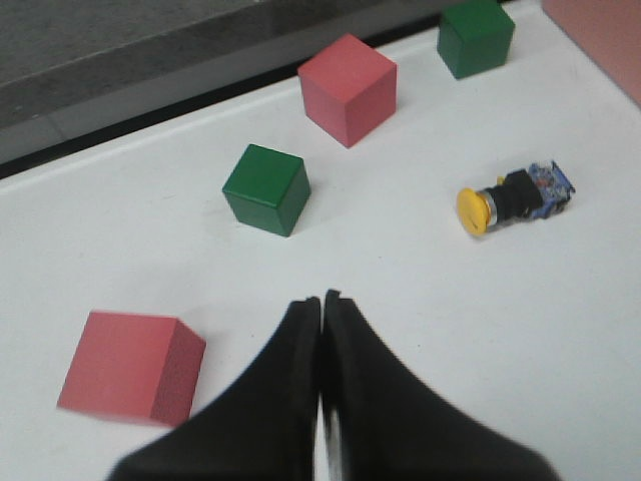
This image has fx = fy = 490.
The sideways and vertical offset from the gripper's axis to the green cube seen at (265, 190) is 37 millimeters left and 35 millimeters down.
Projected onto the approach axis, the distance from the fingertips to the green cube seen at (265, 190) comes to 251 millimeters.
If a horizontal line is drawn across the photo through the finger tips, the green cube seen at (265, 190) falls above it.
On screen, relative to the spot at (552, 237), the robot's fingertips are lower.
